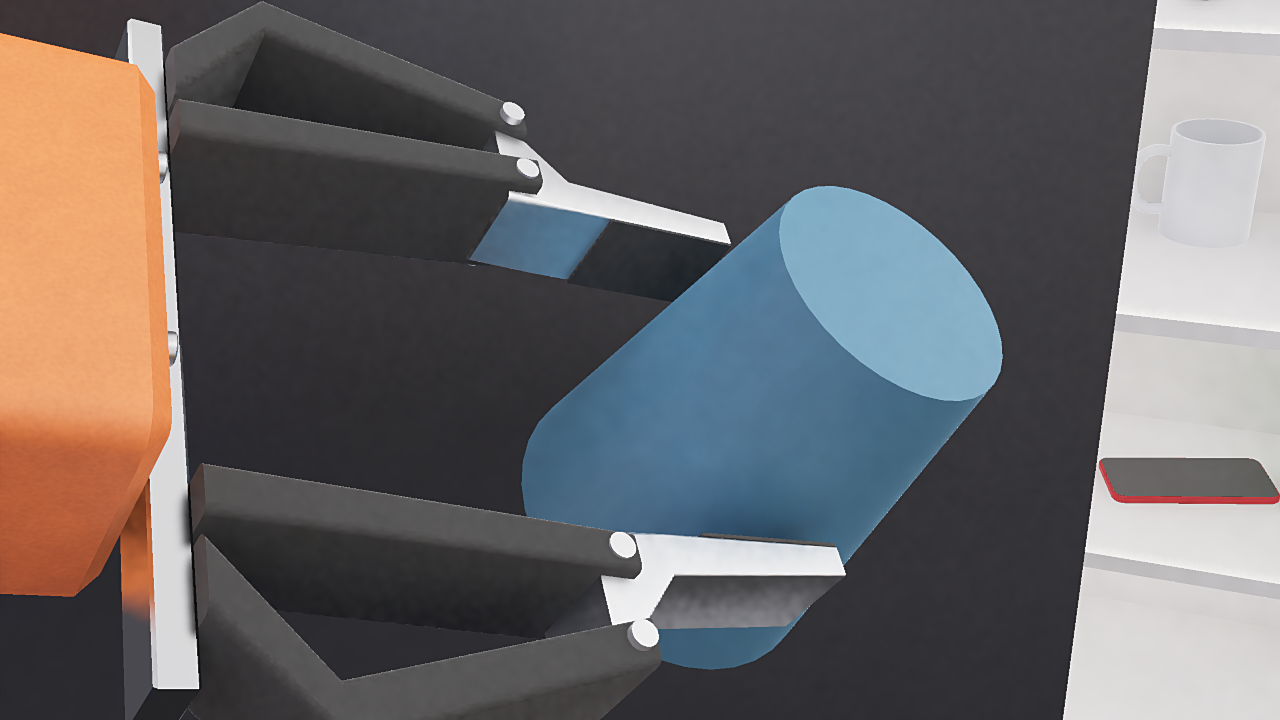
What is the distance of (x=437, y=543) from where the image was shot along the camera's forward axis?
0.669 feet

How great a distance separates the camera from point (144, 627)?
0.599 feet

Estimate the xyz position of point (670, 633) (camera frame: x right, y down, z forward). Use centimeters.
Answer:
(0.6, 5.3, 27.5)

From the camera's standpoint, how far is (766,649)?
291 millimetres

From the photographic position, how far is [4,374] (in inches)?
6.78

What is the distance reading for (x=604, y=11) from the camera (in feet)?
1.49

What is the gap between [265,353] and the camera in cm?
46.2

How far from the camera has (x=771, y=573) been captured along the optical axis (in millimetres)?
238

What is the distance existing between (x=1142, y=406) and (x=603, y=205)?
1.36m

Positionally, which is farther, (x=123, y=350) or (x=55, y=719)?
(x=55, y=719)

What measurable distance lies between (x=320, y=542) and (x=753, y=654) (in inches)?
4.62

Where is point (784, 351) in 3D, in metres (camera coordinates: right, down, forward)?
(0.024, -0.001, 0.240)

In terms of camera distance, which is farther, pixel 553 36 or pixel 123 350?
pixel 553 36

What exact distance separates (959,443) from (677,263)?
0.32 metres

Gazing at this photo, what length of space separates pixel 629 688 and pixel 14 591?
89mm

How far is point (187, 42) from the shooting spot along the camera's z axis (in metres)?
0.24

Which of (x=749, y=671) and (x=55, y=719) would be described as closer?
(x=55, y=719)
